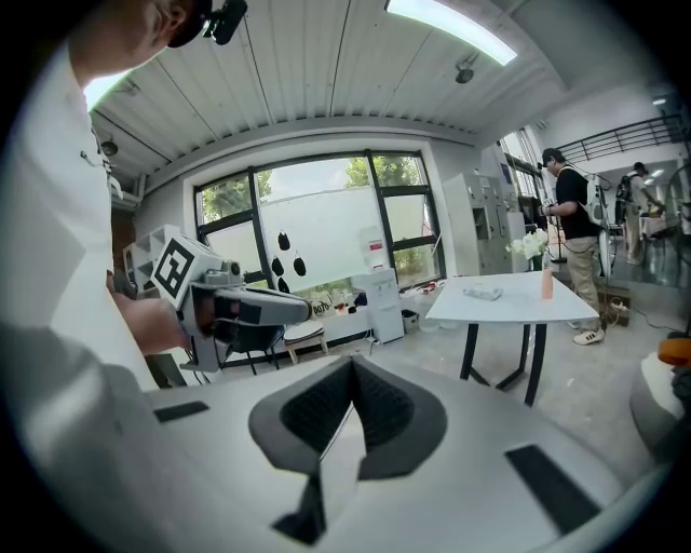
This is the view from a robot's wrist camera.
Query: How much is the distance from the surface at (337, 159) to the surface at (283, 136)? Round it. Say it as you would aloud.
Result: Three feet
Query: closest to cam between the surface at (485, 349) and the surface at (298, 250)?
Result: The surface at (485, 349)
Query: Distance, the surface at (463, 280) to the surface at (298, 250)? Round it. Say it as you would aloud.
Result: Six feet
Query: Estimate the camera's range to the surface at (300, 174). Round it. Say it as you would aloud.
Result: Seven feet
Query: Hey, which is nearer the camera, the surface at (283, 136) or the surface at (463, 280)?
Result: The surface at (463, 280)
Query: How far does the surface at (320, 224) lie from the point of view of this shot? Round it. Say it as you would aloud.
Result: Seven feet
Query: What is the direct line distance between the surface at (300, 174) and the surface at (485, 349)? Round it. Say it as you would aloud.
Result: Ten feet
